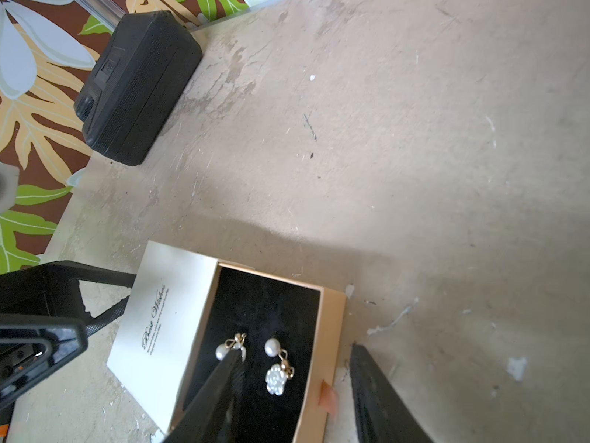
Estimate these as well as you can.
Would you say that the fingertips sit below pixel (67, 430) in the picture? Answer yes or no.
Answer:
No.
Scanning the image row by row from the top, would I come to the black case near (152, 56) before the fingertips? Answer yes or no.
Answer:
Yes.
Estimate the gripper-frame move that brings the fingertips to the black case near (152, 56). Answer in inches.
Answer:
7.1 in to the left, 4.7 in up, 11.7 in forward.
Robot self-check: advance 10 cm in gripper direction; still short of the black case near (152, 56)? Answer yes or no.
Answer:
Yes.
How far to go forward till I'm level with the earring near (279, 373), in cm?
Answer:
1.5 cm.
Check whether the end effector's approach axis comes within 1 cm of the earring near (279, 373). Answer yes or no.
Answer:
No.
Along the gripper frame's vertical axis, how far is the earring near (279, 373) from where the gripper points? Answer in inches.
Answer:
1.1 in down.
